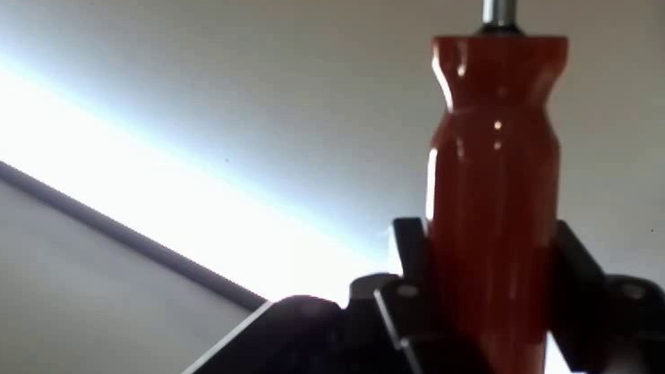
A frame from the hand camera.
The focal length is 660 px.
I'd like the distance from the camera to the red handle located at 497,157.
14.8 cm
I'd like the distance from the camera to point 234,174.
46.7 cm
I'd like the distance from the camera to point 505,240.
14.8 cm
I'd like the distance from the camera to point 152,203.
49.9 cm
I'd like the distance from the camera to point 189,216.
49.2 cm
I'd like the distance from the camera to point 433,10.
38.3 cm
